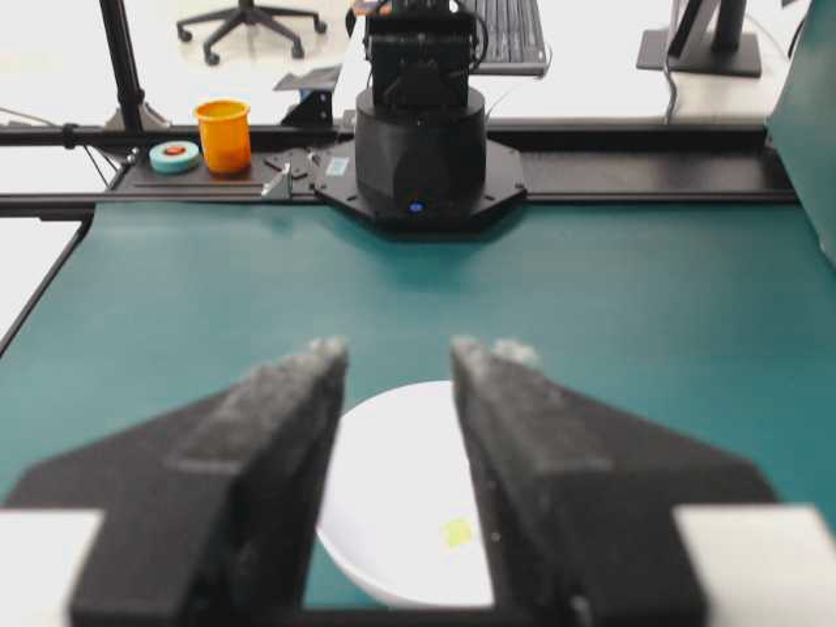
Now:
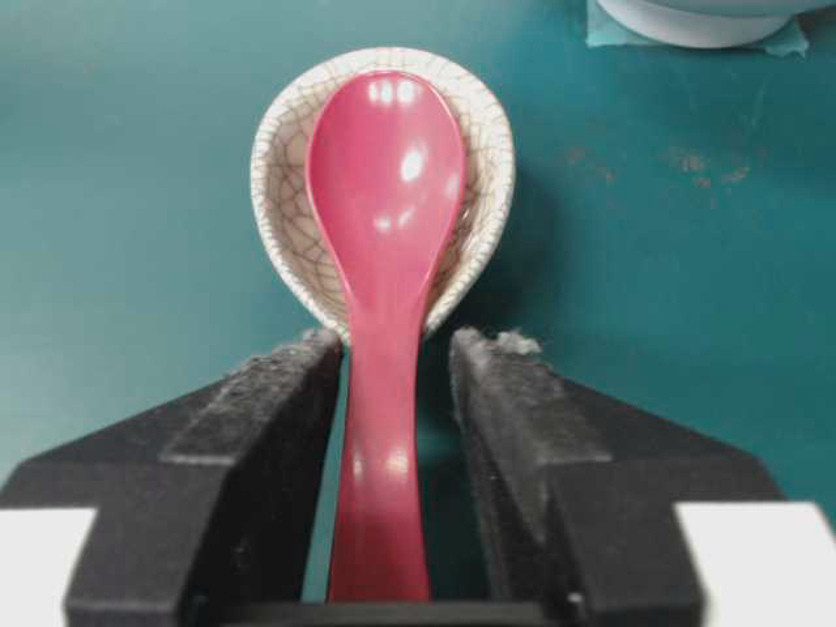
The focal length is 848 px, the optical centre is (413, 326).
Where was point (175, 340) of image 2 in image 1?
out of view
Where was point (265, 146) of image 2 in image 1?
out of view
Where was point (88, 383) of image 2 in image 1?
out of view
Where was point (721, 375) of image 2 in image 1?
out of view
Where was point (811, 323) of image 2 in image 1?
out of view
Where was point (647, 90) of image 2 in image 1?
out of view
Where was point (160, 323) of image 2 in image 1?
out of view
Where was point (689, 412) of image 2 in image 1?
out of view
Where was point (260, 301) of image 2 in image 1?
out of view
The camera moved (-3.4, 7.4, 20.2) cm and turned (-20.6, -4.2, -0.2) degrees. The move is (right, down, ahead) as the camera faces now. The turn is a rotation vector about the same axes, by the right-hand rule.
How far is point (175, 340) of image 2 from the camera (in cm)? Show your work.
Same point in image 1: out of view, so can't triangulate
Depth by eye ≈ 20.9 cm
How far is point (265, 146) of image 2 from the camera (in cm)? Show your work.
Same point in image 1: out of view, so can't triangulate
Depth by eye ≈ 20.7 cm
